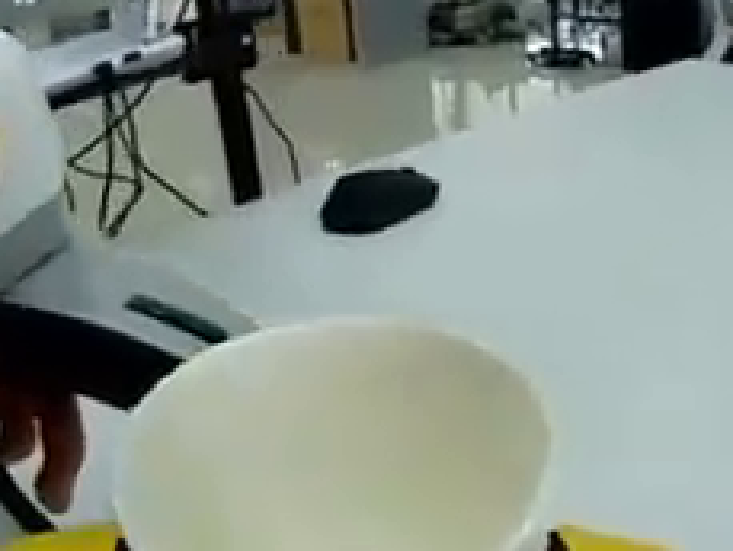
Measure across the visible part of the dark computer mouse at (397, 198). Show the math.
Physical size ≈ 9.4 cm
Edges: (323, 205), (438, 195)
Size in the image = sqrt((438 - 323)^2 + (205 - 195)^2) = 115 px
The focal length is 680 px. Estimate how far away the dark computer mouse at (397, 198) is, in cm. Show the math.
Depth = focal length * physical size / size in the image = 680 * 9.4 / 115 = 55.6 cm
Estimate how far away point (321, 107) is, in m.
4.214
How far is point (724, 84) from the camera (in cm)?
84.3
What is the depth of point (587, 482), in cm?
25.9
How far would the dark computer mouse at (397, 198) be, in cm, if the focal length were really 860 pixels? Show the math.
Depth = focal length * physical size / size in the image = 860 * 9.4 / 115 = 70.3 cm
